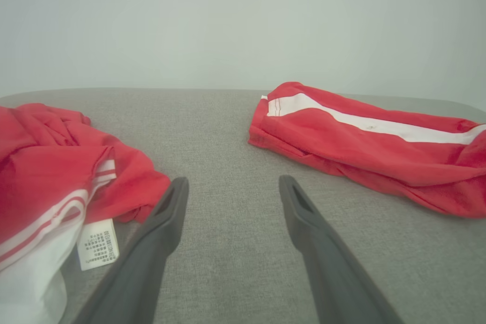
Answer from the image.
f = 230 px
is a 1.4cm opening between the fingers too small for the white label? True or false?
True.
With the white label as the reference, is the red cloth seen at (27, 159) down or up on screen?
up
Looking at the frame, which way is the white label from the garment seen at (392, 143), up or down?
down
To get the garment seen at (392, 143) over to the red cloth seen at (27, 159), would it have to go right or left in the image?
left
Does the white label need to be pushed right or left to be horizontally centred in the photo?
right
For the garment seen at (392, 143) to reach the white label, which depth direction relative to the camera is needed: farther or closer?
closer
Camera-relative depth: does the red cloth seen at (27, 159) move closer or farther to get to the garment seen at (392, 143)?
farther
